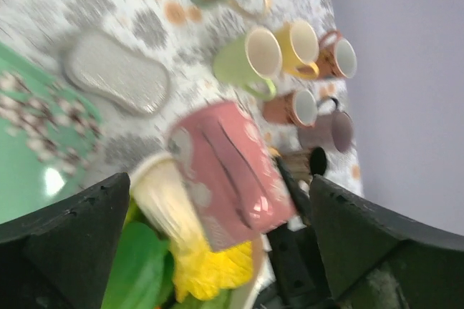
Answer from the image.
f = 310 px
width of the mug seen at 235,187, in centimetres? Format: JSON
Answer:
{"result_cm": 7.6}
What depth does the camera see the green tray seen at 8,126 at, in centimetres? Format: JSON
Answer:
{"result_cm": 35.4}
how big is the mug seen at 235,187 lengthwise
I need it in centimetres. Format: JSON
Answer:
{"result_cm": 11.0}
